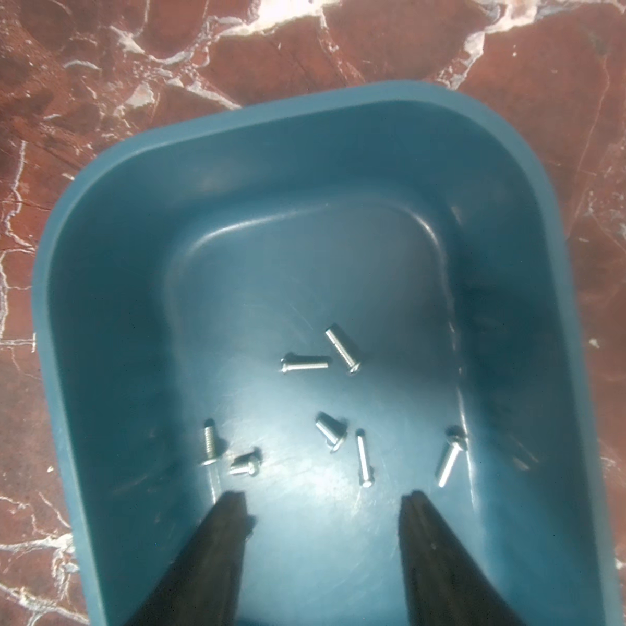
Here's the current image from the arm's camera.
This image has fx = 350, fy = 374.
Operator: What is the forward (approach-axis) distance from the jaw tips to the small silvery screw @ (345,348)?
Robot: 3.2 in
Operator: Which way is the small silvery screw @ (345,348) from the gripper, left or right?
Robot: Right
